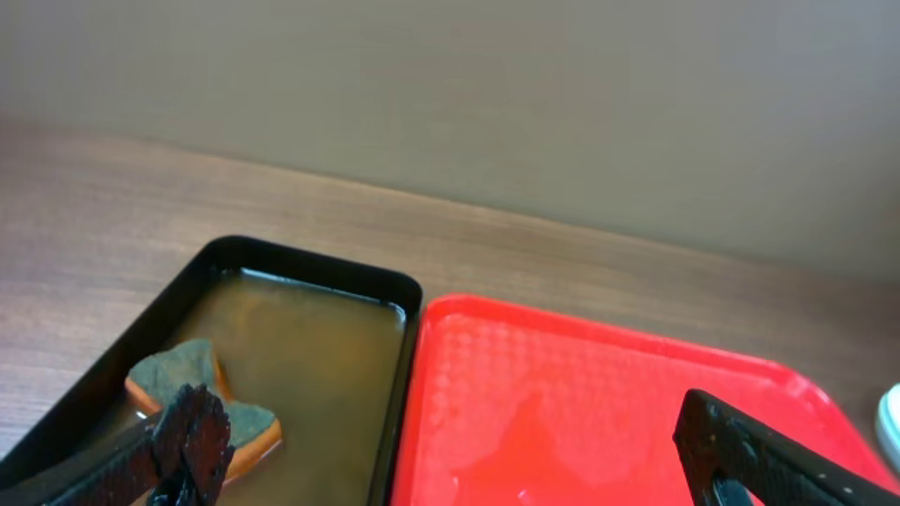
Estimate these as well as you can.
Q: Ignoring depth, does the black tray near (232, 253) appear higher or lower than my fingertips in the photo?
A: higher
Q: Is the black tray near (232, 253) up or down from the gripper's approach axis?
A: down
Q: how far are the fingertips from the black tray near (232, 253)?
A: 35.2 centimeters
